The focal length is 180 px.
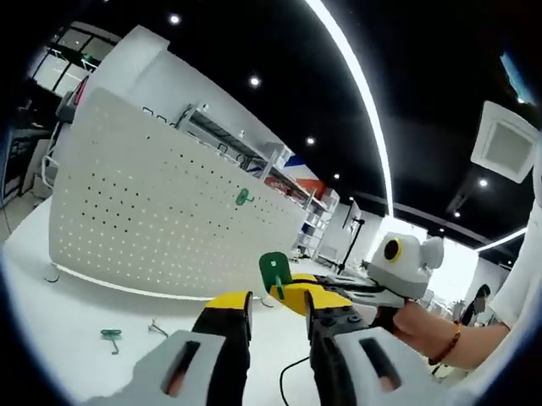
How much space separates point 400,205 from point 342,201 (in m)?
1.987

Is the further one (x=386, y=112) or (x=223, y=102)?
(x=223, y=102)

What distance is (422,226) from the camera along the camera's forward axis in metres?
4.219

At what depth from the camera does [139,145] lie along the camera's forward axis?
0.778 feet

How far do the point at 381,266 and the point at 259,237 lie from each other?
38.4 cm

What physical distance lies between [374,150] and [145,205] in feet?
11.981

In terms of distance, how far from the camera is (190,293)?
0.402m

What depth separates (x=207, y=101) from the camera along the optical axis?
7.697 feet

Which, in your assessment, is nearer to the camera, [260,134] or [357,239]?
[260,134]

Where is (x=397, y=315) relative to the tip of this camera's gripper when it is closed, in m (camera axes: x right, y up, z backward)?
(0.133, -0.065, -0.006)

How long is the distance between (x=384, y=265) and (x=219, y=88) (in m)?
3.199

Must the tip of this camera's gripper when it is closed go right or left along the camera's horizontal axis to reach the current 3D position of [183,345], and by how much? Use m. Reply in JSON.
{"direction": "left", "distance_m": 0.033}

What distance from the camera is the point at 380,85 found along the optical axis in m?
1.582

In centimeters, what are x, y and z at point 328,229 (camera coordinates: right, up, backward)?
(163.0, -68.8, -532.9)

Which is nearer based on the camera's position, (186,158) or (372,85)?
(186,158)

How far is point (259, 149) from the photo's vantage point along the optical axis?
336.5 centimetres

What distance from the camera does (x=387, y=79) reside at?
1.431 meters

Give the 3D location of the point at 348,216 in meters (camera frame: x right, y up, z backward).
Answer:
(0.855, -0.112, -1.969)

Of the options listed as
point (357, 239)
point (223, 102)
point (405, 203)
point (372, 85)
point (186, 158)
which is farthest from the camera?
point (357, 239)

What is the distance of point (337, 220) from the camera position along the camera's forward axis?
538.8 centimetres

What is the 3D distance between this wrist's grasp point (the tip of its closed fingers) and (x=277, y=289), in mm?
20

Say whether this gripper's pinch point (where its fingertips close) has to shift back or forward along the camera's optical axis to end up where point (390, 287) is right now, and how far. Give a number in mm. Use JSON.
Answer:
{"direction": "forward", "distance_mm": 20}

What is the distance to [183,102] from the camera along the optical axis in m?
2.079

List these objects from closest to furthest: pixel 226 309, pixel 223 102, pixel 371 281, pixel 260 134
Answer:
1. pixel 226 309
2. pixel 371 281
3. pixel 223 102
4. pixel 260 134

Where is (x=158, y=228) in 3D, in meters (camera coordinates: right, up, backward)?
(-0.238, -0.044, -0.308)

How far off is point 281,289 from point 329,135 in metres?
3.603

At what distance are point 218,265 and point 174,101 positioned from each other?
8.692 ft
